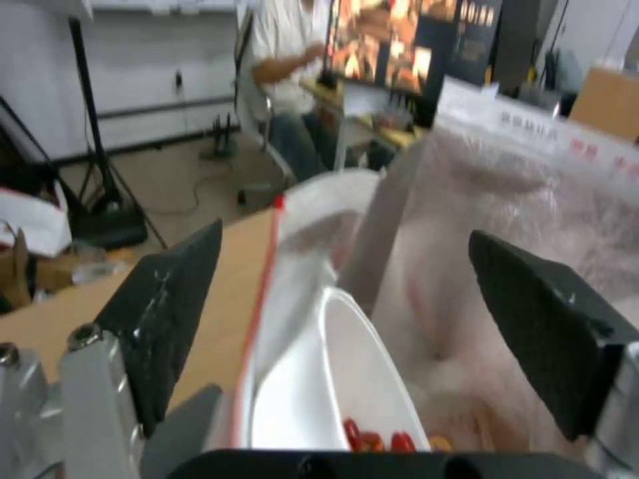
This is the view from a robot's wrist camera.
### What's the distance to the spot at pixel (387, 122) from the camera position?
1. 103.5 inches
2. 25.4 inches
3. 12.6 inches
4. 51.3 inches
4

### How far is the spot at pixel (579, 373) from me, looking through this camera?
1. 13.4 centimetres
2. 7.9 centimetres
2

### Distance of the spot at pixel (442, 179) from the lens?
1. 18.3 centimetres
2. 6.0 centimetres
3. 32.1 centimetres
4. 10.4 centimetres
3

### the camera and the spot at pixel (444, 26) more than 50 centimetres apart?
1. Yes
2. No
1

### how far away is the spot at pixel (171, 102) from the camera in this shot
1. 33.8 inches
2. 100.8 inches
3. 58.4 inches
2

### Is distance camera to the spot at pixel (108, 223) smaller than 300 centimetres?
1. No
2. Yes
2

